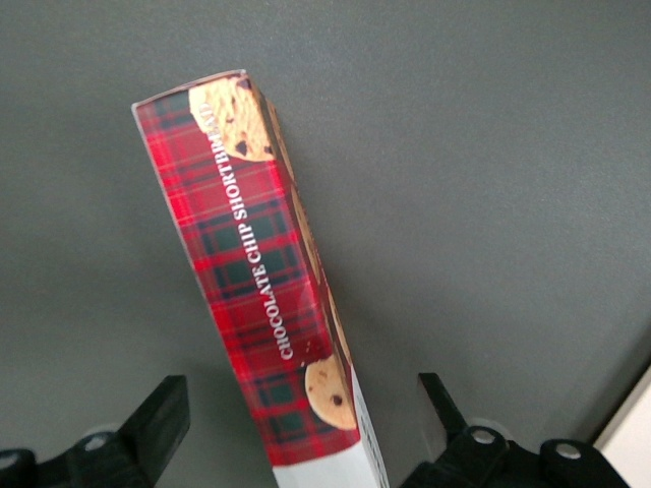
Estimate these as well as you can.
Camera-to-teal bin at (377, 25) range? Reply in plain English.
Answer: This photo doesn't show any teal bin.
Does the photo show a red box? Reply YES or NO.
Answer: YES.
Calculate the distance from the point at (593, 38) to the point at (456, 342). Reply in plain English.
Answer: A straight line from the point at (593, 38) to the point at (456, 342) would be 18.4 cm long.
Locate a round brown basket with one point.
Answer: I don't see a round brown basket.
